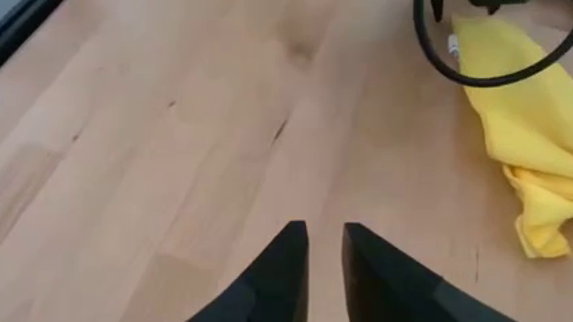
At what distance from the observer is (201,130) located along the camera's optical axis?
337 mm

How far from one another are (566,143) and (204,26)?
0.304 metres

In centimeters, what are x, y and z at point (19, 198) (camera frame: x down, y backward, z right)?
(2.6, -29.4, -18.2)

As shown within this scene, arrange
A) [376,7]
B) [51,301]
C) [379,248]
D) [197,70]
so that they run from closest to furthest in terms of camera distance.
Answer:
[379,248]
[51,301]
[197,70]
[376,7]

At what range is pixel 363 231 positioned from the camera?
0.336 ft

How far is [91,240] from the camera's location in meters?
0.283

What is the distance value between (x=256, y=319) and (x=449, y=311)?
2.8 cm

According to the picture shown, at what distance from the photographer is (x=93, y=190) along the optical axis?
0.993ft

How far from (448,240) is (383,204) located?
0.051m

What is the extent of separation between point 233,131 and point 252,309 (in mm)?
279

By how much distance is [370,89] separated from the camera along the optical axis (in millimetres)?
374

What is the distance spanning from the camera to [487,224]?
31.5cm

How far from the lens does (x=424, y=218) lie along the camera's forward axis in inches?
12.32

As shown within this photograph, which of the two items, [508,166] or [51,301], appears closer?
[51,301]

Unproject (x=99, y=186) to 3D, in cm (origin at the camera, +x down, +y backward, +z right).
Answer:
(1.8, -30.4, -13.1)

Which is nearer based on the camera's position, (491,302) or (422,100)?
(491,302)

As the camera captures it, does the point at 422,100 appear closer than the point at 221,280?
No

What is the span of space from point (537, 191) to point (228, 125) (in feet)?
0.742

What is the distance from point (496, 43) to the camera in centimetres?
38.1

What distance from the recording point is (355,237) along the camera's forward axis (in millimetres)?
97

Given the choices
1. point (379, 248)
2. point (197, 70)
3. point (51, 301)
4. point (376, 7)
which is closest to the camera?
point (379, 248)

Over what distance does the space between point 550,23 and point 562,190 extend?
228 mm

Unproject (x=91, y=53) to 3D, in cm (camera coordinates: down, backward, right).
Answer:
(-9.0, -36.9, -16.4)
